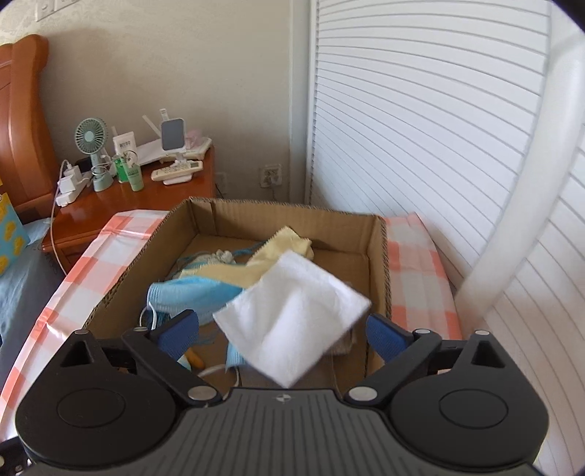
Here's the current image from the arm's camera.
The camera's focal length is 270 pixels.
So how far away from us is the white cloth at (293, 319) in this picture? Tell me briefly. Looks like 225 millimetres.
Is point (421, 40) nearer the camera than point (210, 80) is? yes
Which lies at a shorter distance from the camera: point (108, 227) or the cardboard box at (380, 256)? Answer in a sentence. The cardboard box at (380, 256) is in front.
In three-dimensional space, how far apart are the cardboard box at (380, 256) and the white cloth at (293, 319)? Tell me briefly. About 112 millimetres.
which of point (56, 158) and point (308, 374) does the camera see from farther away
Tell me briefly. Point (56, 158).
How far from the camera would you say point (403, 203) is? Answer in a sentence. The camera is 461 millimetres from point (403, 203).
